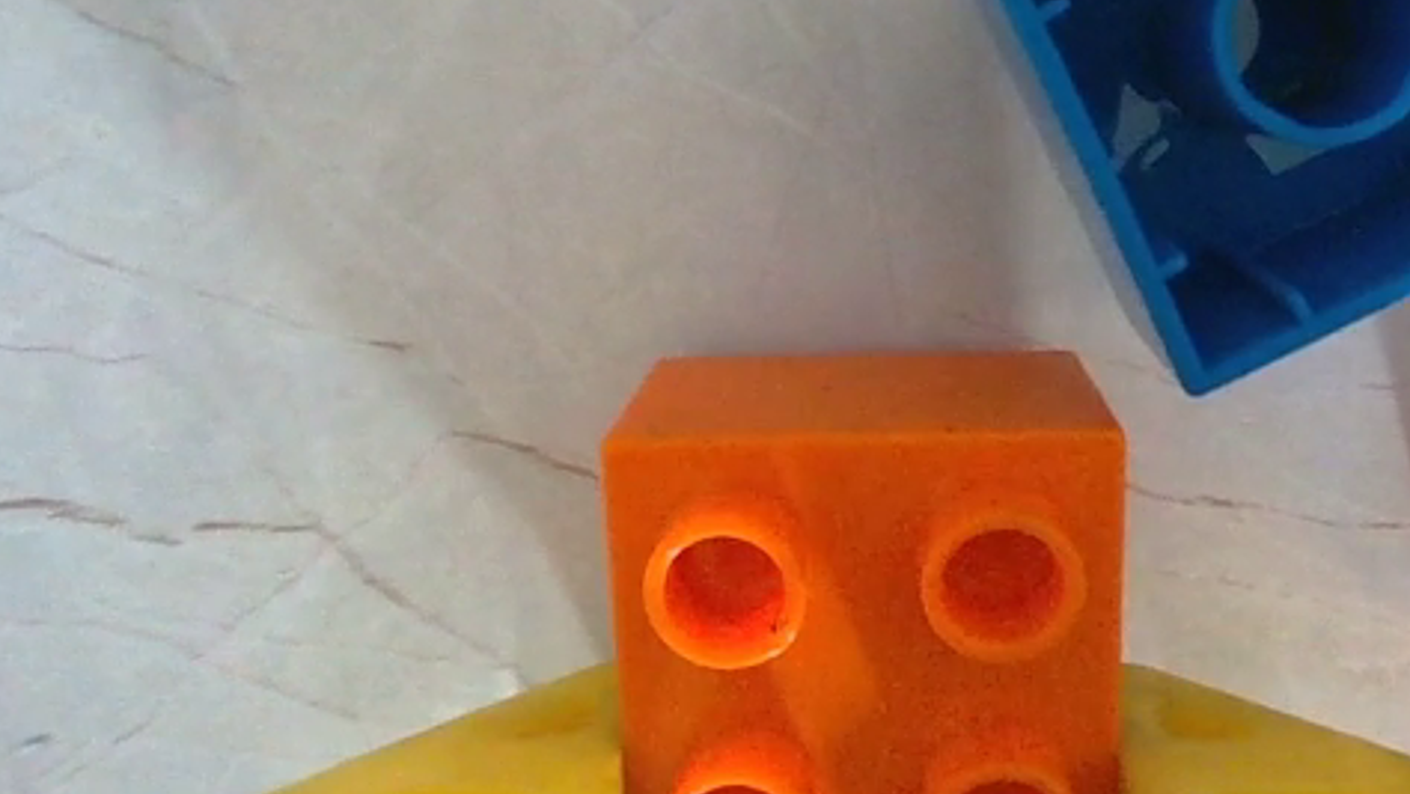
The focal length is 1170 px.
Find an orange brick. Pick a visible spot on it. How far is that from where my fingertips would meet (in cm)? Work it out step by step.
Where the fingertips would meet: pixel (873, 731), depth ≈ 9.3 cm
Orange brick: pixel (870, 545), depth ≈ 7.1 cm
Ahead = object depth - fingertip depth = 7.1 - 9.3 = -2.2 cm
Right of the fingertips ≈ 0.0 cm
Down from the fingertips ≈ -2.0 cm
Straight-line distance = √(ahead² + right² + down²) = √((-2.2)² + 0.0² + (-2.0)²) = 3.0 cm
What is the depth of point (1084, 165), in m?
0.065
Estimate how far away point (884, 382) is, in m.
0.082
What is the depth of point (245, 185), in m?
0.090
